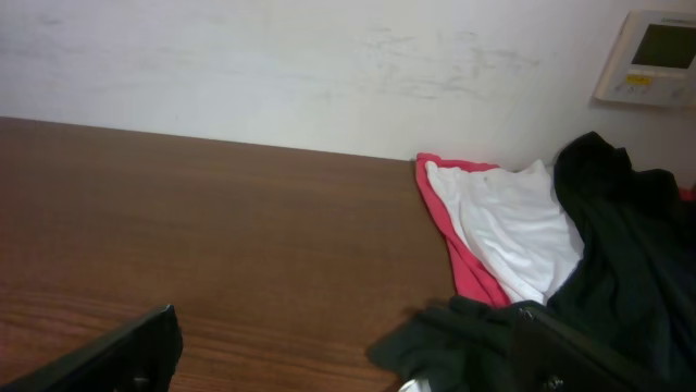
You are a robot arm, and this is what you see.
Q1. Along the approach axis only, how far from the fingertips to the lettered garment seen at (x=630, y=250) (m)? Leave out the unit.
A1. 0.263

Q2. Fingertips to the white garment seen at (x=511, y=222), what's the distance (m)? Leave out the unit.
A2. 0.437

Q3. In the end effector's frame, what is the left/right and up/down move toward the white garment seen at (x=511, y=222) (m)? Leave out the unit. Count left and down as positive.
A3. -0.221, 0.158

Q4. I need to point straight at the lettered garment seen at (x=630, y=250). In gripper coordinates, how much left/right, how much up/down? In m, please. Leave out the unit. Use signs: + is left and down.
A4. -0.321, 0.150

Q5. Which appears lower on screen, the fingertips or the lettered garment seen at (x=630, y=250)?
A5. the fingertips

